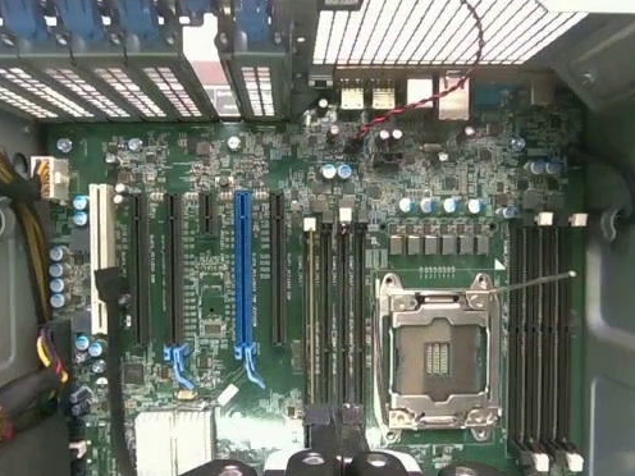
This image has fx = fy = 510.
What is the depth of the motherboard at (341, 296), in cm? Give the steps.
True size ≈ 31.8 cm
Edge pixels: (54, 306), (581, 289)
Size in pixels = sqrt((581 - 54)^2 + (306 - 289)^2) = 527 px
Depth = focal length * true size / size in pixels = 510 * 31.8 / 527 = 30.8 cm
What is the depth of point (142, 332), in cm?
29.5
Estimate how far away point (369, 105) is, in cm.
29.2
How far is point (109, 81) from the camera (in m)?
0.221
